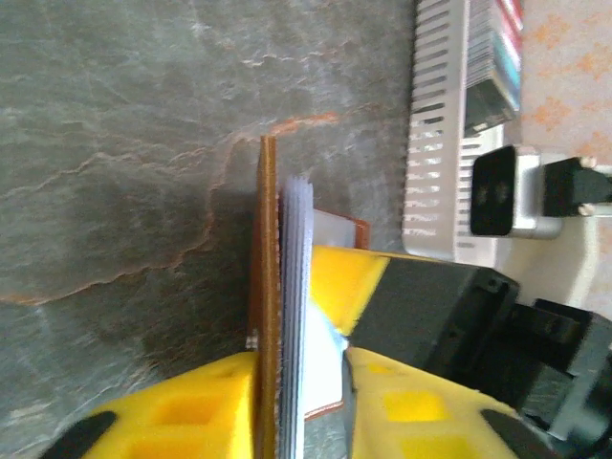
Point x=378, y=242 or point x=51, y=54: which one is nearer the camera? point x=51, y=54
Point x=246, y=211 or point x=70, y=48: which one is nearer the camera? point x=70, y=48
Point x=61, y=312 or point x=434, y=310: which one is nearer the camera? point x=61, y=312
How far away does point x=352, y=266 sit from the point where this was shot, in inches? approximately 5.8 inches
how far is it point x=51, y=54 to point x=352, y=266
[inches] approximately 4.6 inches
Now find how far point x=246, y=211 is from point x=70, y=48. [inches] approximately 3.1 inches
